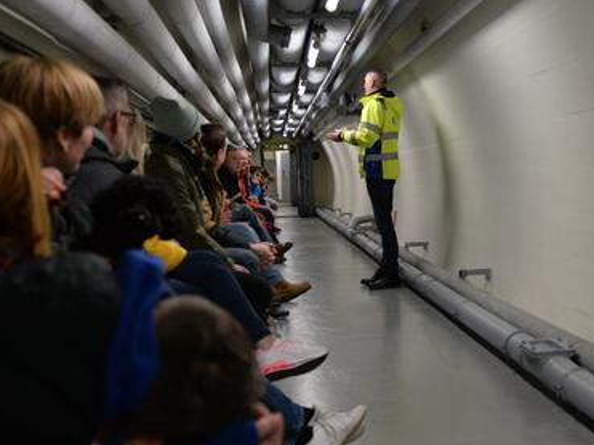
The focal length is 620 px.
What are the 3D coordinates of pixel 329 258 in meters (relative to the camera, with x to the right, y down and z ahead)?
(0.43, 0.41, 7.50)

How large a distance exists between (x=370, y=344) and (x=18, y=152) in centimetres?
270

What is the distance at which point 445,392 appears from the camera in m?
2.86

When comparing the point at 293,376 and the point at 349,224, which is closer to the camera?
the point at 293,376

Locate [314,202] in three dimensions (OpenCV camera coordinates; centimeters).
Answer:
(52, -49, 1503)

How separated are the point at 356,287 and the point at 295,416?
11.5 feet

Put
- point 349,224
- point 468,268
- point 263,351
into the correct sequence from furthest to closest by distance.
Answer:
point 349,224 > point 468,268 > point 263,351

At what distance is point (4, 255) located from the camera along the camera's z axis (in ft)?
4.21

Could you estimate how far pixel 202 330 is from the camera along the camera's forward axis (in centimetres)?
93

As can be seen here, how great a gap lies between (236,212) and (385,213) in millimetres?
1211

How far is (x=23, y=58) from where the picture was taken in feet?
5.68

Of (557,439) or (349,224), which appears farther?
(349,224)

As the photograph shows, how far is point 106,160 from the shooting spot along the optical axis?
7.41 feet

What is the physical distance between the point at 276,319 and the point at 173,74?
219cm

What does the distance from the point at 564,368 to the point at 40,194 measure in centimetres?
206

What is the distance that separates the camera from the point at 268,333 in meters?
2.80

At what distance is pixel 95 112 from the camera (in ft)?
5.93

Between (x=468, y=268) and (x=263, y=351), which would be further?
(x=468, y=268)

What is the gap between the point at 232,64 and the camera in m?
7.81

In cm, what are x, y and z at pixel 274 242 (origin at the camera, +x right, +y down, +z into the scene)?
(-15, 17, 601)

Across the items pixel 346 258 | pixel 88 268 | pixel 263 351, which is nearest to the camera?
pixel 88 268

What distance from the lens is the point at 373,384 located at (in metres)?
3.04

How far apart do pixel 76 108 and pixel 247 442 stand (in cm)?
107
